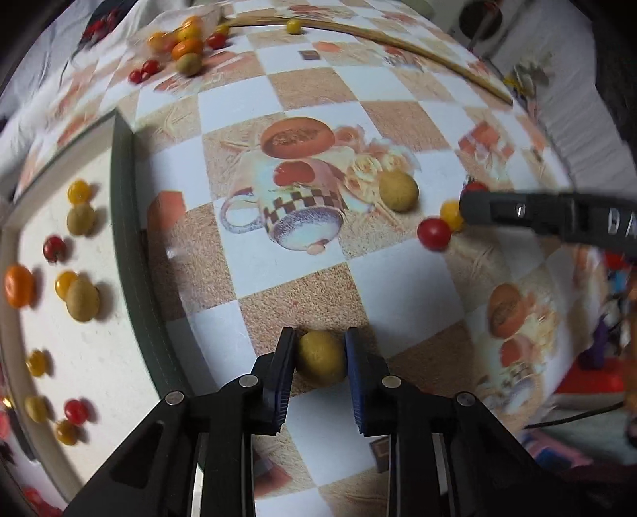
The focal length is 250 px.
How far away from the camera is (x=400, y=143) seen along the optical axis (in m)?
0.17

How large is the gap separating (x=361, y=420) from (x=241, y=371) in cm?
8.0

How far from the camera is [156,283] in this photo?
0.12 metres

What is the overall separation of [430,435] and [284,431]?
0.312 ft

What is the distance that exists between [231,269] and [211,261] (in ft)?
0.04

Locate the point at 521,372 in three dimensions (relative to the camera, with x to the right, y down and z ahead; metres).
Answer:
(0.159, 0.080, 0.134)

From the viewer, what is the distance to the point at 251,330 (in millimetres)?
128

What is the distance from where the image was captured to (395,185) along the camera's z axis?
13.8 centimetres

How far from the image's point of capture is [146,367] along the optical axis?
8.3cm

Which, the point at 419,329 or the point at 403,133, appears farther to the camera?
the point at 403,133

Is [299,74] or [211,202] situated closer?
[211,202]

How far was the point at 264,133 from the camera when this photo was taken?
0.15 metres

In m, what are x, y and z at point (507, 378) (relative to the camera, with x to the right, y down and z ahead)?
(0.141, 0.081, 0.133)

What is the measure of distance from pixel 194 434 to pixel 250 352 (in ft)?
0.22

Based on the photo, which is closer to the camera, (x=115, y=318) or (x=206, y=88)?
(x=115, y=318)

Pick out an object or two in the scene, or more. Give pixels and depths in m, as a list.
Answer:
- small brown-green fruit [321,356]: 0.104 m
- tray [123,222]: 0.106 m
- checkered tablecloth [402,286]: 0.143 m

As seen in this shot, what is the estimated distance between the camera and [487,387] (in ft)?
0.43

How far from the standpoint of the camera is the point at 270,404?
0.07 metres
